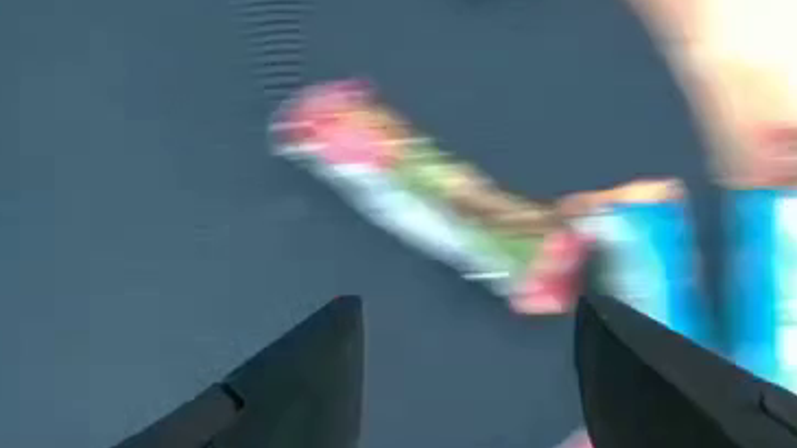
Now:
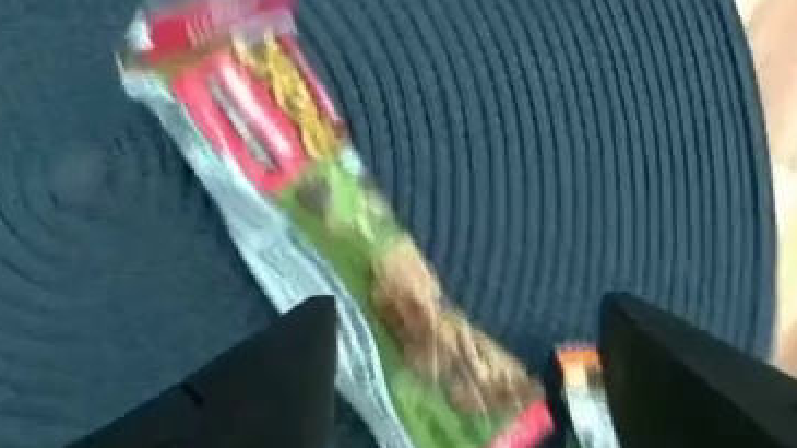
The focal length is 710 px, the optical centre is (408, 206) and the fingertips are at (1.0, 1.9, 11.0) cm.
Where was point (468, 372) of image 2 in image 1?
[512, 218]
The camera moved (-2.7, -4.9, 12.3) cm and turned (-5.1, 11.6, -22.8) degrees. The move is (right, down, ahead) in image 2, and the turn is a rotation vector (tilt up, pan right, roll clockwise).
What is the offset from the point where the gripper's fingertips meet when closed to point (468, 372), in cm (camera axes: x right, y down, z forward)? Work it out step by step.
In image 1: (512, 218)
Lens distortion: small
Without the rotation = (512, 218) rotated by (5.1, -11.6, 22.8) degrees = (371, 167)
Disparity in y = 167 − 372 = -205 px
Pixels from centre = 167 − 206 = -39 px
Depth = (focal length × move down − pixels from centre × move ahead) / disparity = (710 × (-4.9) − (-39) × 12.3) / (-205) = (-3479 − (-479.7)) / (-205) = -2999.3 / (-205) = 14.6 cm
Right of the camera = (x − centre x) × depth / focal length = (468 − 408) × 14.6 / 710 = 1.2 cm
Down from the camera = (y − centre y) × depth / focal length = (372 − 206) × 14.6 / 710 = 3.4 cm
From the fingertips = (right, down, depth) − fingertips = (1.2, 3.4, 14.6) − (1.0, 1.9, 11.0) = (0.2, 1.5, 3.6) cm
Is that point where the fingertips would close? no
